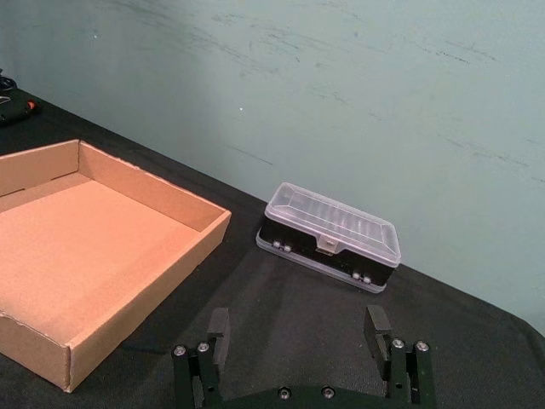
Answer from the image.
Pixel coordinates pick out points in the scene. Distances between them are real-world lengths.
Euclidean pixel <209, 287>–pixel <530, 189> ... 0.60 m
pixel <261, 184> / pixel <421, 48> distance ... 0.41 m
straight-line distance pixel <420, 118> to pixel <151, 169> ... 0.48 m
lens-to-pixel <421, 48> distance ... 0.58 m
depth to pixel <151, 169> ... 0.46 m
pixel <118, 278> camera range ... 0.28 m
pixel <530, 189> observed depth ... 0.59 m
